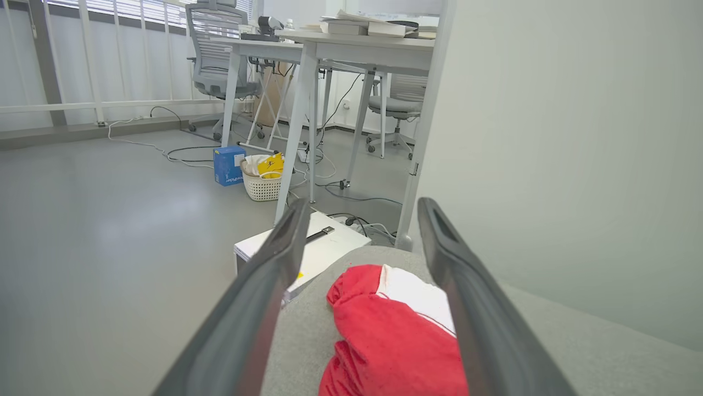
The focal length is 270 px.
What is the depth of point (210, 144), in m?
2.28
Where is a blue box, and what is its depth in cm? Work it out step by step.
Position in the image: (227, 165)
Edge pixels: (229, 146), (229, 185)
Span in the image = 185 - 146 = 39 px
Real span ~ 22.3 cm
Distance from the camera = focal length * real span / span in the image = 270 * 22.3 / 39 = 154.4 cm
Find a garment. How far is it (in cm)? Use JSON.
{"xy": [392, 336], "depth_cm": 23.4}
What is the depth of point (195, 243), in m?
1.07
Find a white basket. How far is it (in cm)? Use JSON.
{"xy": [260, 183], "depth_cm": 136.4}
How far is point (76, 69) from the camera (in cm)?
191.5
